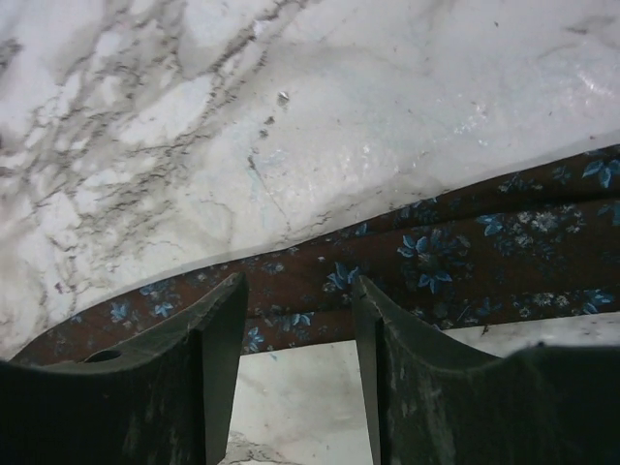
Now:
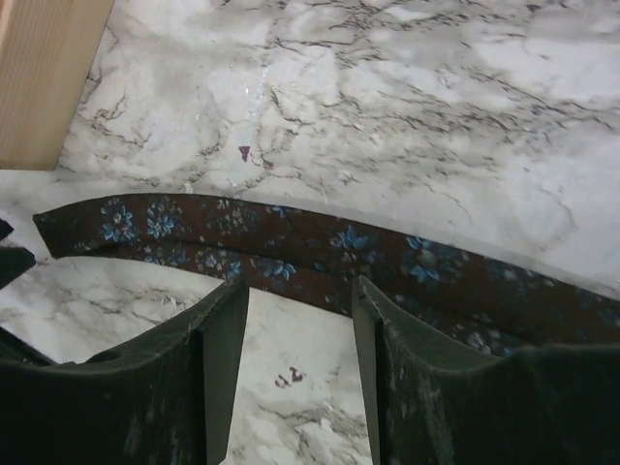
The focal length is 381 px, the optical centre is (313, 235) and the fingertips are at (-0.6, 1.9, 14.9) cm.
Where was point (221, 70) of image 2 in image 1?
[22, 242]
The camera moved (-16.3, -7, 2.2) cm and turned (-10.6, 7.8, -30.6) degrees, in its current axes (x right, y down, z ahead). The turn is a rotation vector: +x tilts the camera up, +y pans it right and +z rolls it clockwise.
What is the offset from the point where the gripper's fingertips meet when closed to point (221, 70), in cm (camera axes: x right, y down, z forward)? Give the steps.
In image 1: (22, 242)
Lens distortion: small
With the camera's turn undone = (22, 242) rotated by (10.6, -7.8, 30.6) degrees = (-22, -23)
Parallax in x = -22 - 221 = -243 px
Pixels from centre = -22 - 313 = -335 px
Depth = (focal length · move right - pixels from centre · move ahead) / parallax = (381 · (-16.3) - (-335) · 2.2) / (-243) = (-6210.3 - (-737)) / (-243) = -5473.3 / (-243) = 22.5 cm
Right of the camera = (x - centre x) · depth / focal length = (221 - 313) · 22.5 / 381 = -5.4 cm
Down from the camera = (y - centre y) · depth / focal length = (70 - 235) · 22.5 / 381 = -9.7 cm
Offset = (right, down, depth) - fingertips = (-5.4, -9.7, 22.5) - (-0.6, 1.9, 14.9) = (-4.8, -11.6, 7.6) cm
Is that point where the fingertips would close? no
